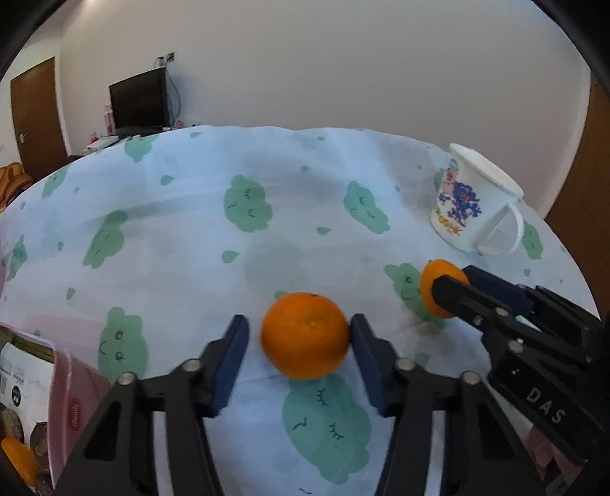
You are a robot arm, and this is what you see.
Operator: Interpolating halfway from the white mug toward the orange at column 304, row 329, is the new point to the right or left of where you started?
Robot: Left
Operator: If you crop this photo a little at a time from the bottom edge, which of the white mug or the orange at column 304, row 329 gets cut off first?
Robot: The orange
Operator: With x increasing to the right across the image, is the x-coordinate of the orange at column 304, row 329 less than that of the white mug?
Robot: Yes
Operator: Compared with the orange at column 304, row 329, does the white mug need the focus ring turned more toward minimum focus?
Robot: No
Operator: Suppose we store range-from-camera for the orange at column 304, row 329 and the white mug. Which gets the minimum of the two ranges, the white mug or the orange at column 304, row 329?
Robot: The orange
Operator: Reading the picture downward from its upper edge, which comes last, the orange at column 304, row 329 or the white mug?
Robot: The orange
